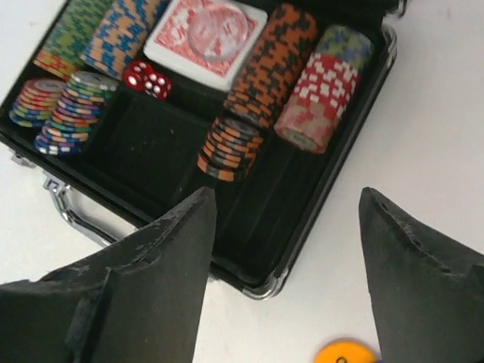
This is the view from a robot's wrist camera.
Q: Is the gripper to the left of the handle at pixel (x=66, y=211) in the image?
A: No
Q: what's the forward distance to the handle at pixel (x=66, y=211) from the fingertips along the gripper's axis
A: Something like 8.9cm.
